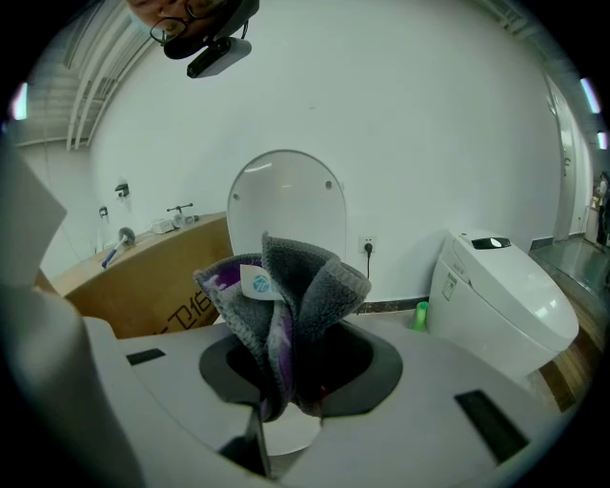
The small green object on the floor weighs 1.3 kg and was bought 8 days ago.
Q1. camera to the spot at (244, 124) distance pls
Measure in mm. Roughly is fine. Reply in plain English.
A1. The camera sees the spot at (244, 124) at a depth of 510mm.

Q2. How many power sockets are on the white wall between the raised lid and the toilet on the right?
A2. There is one power socket there.

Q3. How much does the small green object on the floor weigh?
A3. It weighs 1.3 kg.

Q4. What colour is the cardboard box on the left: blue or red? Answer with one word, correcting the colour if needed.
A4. Brown

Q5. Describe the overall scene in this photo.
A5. A fisheye view shows a bunched grey and purple cloth held over a toilet with its lid raised, against a plain white wall. A second white toilet with its lid closed stands to the right, and a large brown cardboard box is on the left. Part of a person wearing glasses can be seen at the top.

